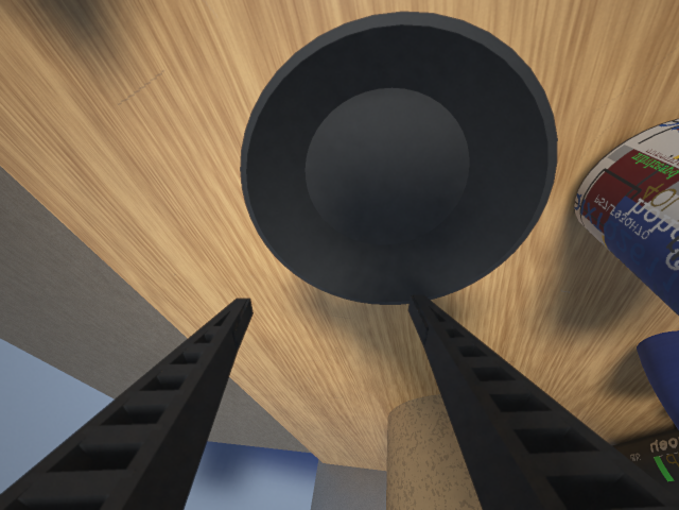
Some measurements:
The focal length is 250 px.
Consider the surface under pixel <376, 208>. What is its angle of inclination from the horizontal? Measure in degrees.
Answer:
0
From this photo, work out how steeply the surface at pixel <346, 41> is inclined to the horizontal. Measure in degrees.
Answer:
60
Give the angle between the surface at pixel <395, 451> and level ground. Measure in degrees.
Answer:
88
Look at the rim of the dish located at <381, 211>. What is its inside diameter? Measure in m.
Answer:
0.116
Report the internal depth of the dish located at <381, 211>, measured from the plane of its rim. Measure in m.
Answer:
0.029
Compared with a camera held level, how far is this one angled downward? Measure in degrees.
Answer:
49
